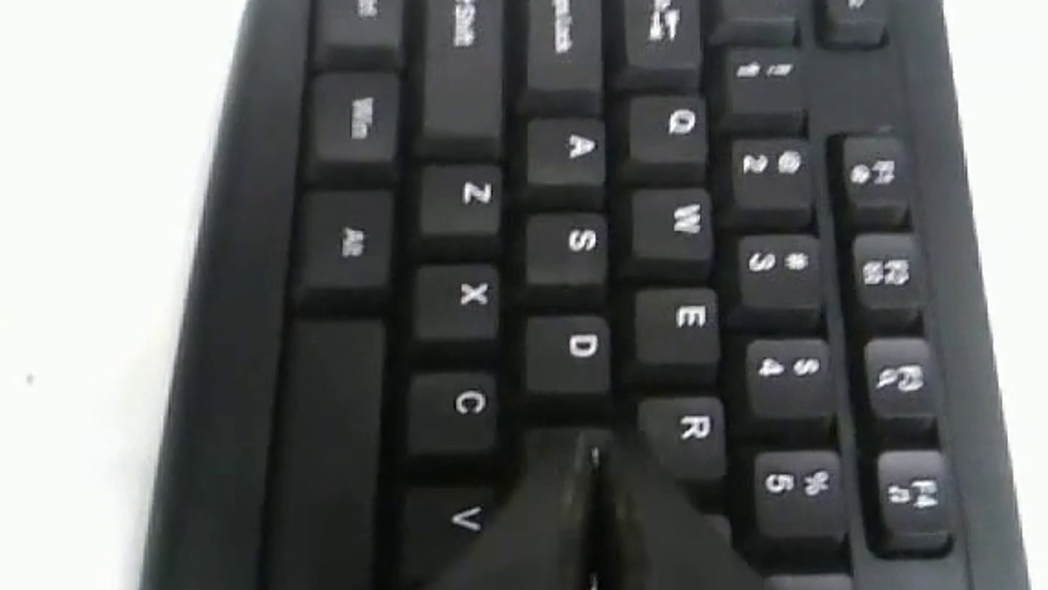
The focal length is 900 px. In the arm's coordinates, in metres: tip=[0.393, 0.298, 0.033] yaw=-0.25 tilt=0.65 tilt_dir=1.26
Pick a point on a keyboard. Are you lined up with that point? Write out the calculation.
Keyboard: pixel (532, 191)
Where the gripper would land, going straight down: (584, 548)
Offset right in the image: about -0.011 m
Offset up in the image: about 0.062 m
Image right, in the arm's axes = (cos(yaw), sin(yaw)) = (cos(-0.25), sin(-0.25)) = (0.969, -0.247)
Image up, in the arm's axes = (-sin(yaw), cos(yaw)) = (0.247, 0.969)
Move = offset right * image right + offset up * image up = -0.011 * (0.969, -0.247) + 0.062 * (0.247, 0.969) = (0.005, 0.063) m
Goal = tip + move = (0.393, 0.298) + (0.005, 0.063) = (0.398, 0.361) m
Distance to move = sqrt(0.005^2 + 0.063^2) = 0.063 m
Lined up (within 0.02 m)? 0.063 >= 0.02, so no
